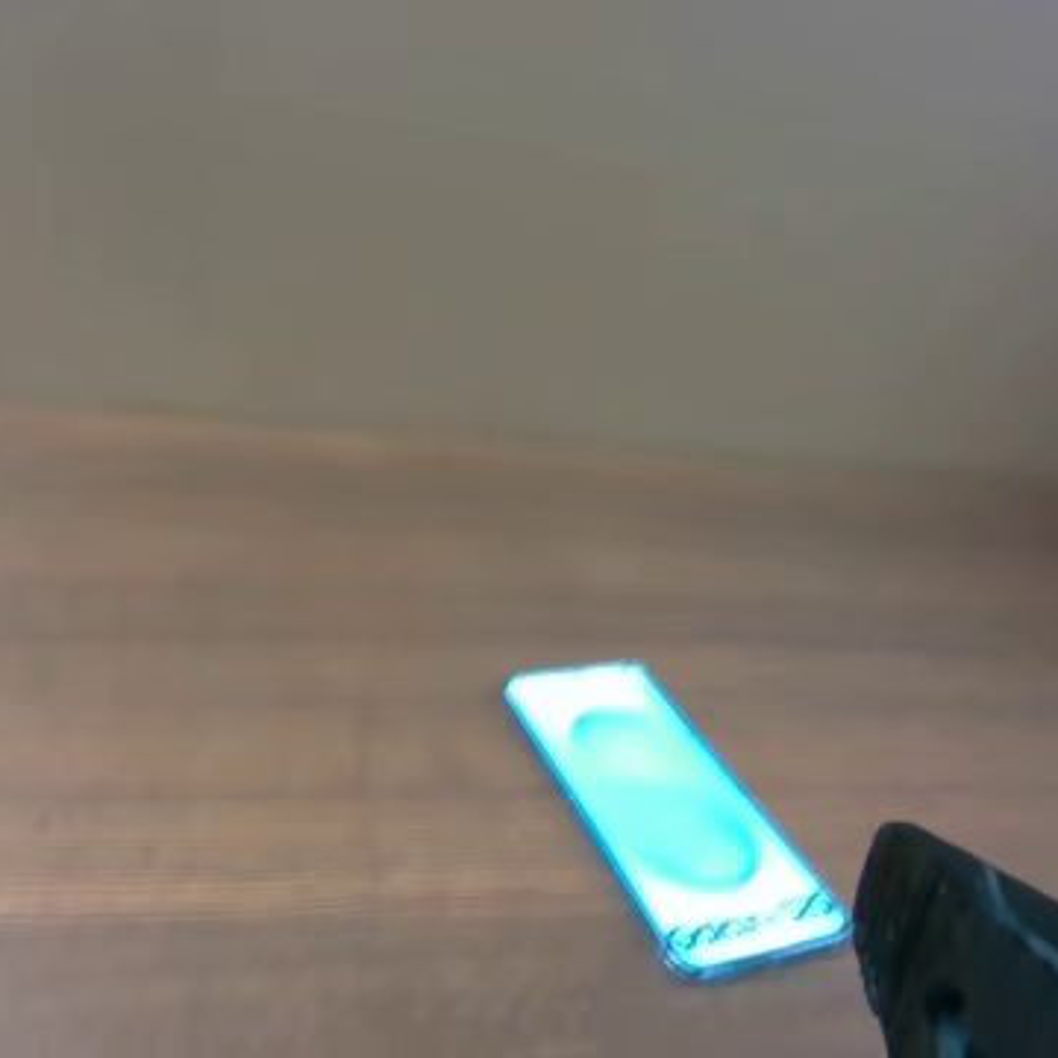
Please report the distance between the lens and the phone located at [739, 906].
It's 318 mm away.
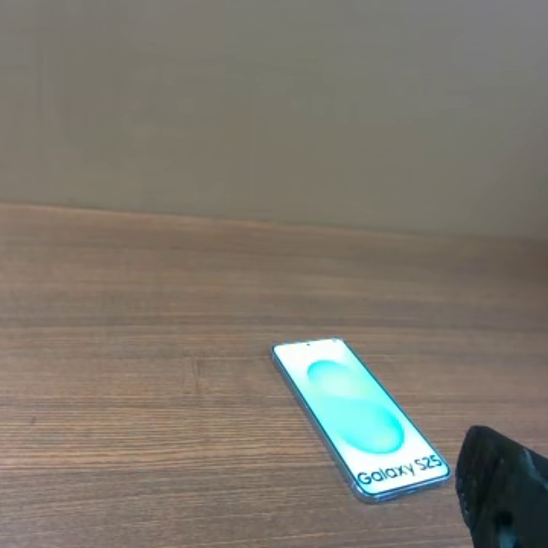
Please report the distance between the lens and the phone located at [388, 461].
It's 317 mm away.
